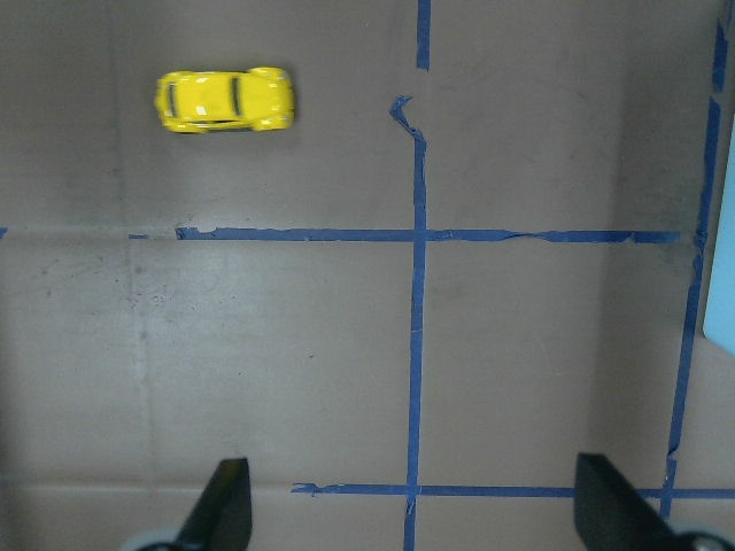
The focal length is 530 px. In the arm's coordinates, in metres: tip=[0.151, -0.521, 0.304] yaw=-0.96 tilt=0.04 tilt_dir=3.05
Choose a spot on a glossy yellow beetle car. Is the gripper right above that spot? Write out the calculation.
Glossy yellow beetle car: pixel (195, 102)
Spot straight below the gripper: (394, 297)
Gap right in the picture: about -0.156 m
Gap up in the picture: about 0.163 m
Picture right, in the arm's axes = (cos(yaw), sin(yaw)) = (cos(-0.96), sin(-0.96)) = (0.574, -0.819)
Picture up, in the arm's axes = (-sin(yaw), cos(yaw)) = (0.819, 0.574)
Move = gap right * picture right + gap up * picture up = -0.156 * (0.574, -0.819) + 0.163 * (0.819, 0.574) = (0.044, 0.221) m
Target = tip + move = (0.151, -0.521) + (0.044, 0.221) = (0.195, -0.300) m
Length of the move = sqrt(0.044^2 + 0.221^2) = 0.225 m
Lined up (within 0.02 m)? 0.225 >= 0.02, so no
